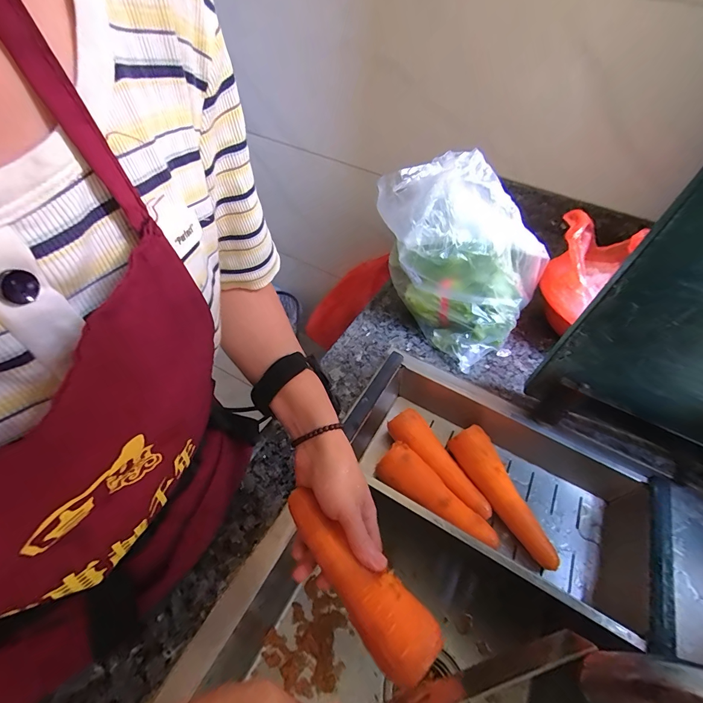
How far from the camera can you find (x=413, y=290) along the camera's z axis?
573 millimetres

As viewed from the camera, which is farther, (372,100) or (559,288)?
(372,100)

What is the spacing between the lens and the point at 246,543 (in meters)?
0.371

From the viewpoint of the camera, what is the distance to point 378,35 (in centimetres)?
96.2

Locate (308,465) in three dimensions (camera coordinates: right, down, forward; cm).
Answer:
(-3.8, 10.2, 31.7)

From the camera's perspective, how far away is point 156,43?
0.558 feet

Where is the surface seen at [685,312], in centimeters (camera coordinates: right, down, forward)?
(30.9, -3.7, 33.0)

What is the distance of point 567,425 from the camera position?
49.8 cm

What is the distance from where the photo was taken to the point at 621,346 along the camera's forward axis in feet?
1.266

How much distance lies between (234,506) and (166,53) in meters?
0.385

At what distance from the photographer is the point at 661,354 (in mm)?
375

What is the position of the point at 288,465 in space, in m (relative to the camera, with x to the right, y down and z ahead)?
(-0.076, 0.137, 0.428)

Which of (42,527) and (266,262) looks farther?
(266,262)

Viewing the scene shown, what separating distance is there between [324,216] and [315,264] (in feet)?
0.522

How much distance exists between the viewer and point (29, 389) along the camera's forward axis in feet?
0.479

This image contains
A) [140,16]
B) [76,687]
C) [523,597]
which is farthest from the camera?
[523,597]

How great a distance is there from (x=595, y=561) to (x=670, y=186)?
1.842ft

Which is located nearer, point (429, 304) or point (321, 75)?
point (429, 304)

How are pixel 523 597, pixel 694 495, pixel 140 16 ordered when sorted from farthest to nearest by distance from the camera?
1. pixel 523 597
2. pixel 694 495
3. pixel 140 16

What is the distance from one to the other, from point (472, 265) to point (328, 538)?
0.356 metres

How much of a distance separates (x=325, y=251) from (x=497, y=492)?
0.949 meters

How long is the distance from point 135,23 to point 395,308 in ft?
1.618

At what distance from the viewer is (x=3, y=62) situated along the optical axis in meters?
0.117
